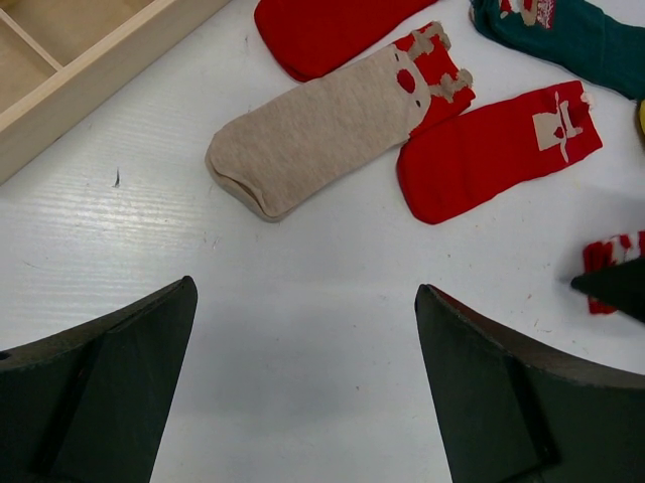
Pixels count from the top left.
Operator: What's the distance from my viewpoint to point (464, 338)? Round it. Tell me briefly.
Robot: Close to 4 inches.
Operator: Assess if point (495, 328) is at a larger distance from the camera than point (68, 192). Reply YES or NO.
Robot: NO.
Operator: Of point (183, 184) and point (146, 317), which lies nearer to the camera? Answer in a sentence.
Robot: Point (146, 317) is closer.
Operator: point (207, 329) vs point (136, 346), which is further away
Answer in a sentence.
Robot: The more distant is point (207, 329).
